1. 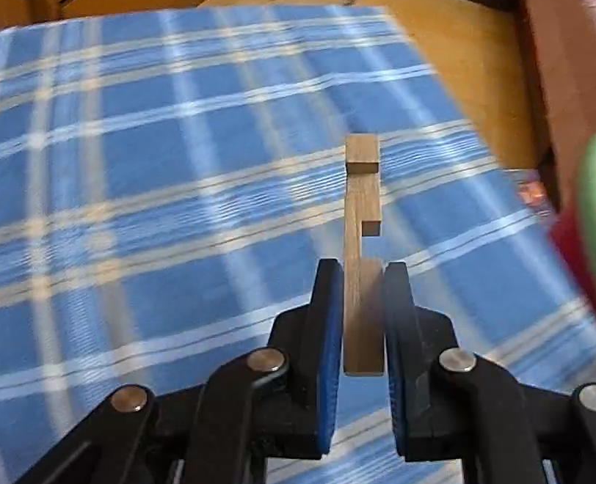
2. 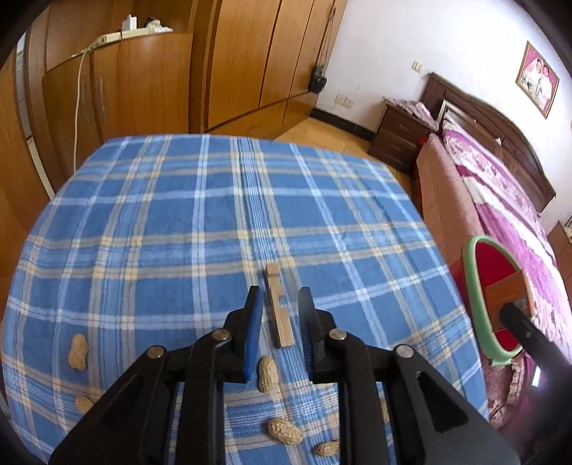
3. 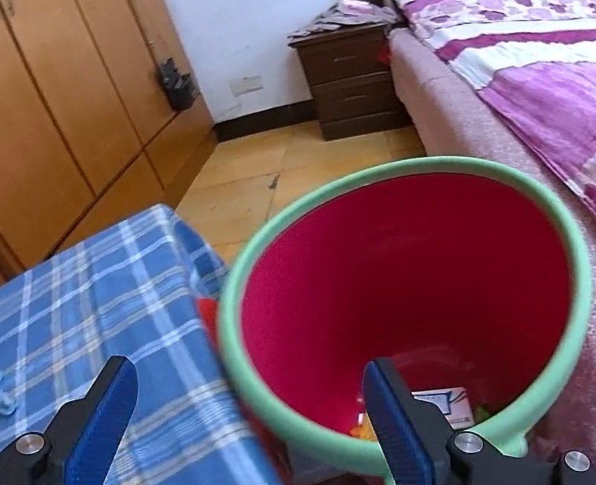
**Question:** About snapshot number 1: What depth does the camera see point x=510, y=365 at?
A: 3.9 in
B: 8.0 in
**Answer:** B

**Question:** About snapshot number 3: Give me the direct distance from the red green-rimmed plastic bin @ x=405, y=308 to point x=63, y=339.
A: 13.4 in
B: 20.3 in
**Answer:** A

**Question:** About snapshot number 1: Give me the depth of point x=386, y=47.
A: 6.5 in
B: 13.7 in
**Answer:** B

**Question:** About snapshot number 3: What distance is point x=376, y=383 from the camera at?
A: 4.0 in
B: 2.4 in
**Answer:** A

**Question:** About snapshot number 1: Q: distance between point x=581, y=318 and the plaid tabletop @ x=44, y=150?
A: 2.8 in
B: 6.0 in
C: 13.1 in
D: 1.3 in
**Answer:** C

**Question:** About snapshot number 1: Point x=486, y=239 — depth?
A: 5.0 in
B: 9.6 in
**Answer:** B

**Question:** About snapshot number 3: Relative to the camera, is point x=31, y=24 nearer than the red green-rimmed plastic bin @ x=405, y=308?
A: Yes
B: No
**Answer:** B

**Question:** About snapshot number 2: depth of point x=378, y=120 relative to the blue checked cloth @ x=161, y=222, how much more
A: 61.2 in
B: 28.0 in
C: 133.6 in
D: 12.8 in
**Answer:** A

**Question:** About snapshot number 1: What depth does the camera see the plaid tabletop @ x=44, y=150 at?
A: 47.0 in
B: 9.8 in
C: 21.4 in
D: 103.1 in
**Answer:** B

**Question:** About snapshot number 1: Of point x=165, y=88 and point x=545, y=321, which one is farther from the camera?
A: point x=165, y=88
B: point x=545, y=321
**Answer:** A

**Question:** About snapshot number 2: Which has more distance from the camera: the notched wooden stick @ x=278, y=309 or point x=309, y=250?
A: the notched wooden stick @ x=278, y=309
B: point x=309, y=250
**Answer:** B

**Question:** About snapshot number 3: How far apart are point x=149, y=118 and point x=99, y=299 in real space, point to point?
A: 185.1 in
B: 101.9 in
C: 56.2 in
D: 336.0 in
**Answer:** C

